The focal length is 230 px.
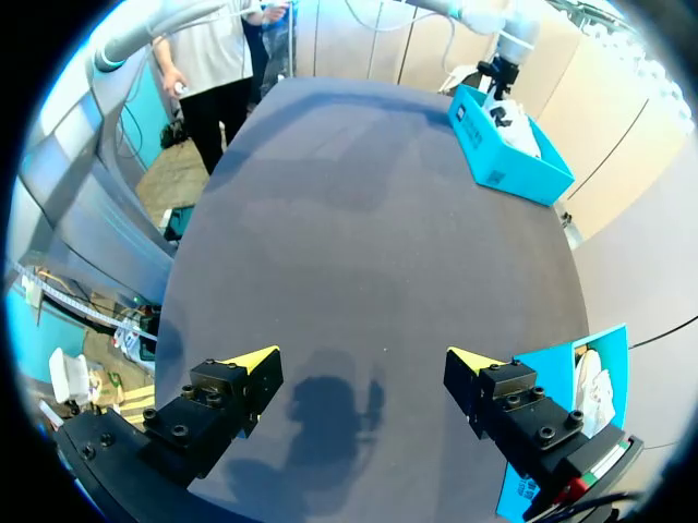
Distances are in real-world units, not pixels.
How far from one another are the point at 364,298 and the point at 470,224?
0.900ft

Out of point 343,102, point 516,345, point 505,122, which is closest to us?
point 516,345

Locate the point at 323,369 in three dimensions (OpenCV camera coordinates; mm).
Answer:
(-58, 146, 302)

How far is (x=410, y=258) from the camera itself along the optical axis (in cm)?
39.0

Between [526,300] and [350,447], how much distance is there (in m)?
0.422

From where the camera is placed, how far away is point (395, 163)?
48.5 centimetres

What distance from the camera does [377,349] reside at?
0.323 meters

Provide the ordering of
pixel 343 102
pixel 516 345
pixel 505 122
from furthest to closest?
pixel 343 102
pixel 505 122
pixel 516 345

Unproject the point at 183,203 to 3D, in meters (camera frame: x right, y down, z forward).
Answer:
(-1.341, -0.482, 1.268)

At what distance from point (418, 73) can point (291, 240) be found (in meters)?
2.000

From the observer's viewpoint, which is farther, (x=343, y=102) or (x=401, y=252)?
(x=343, y=102)

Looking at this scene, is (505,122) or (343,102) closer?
(505,122)

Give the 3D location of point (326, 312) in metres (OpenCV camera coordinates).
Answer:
(-0.056, 0.066, 0.337)

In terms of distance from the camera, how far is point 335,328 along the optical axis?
1.079ft

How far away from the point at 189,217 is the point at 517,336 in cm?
127.7

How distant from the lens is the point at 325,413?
276mm

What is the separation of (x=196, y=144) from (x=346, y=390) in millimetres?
1311

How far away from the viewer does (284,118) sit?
533mm

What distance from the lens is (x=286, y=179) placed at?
17.08 inches

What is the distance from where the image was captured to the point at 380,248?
39.0 cm

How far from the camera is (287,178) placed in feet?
1.428

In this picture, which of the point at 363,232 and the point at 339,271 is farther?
the point at 363,232

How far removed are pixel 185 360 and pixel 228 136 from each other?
52.74 inches
